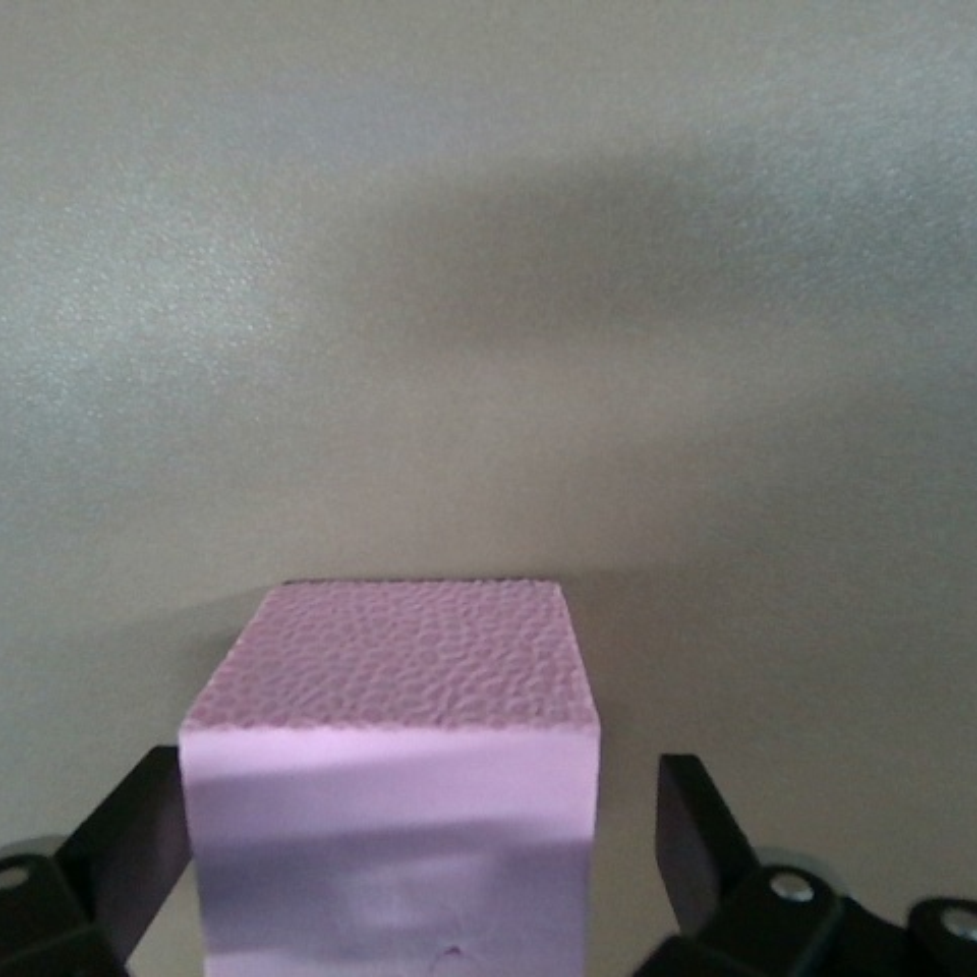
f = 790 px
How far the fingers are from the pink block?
It's 0.06 m.
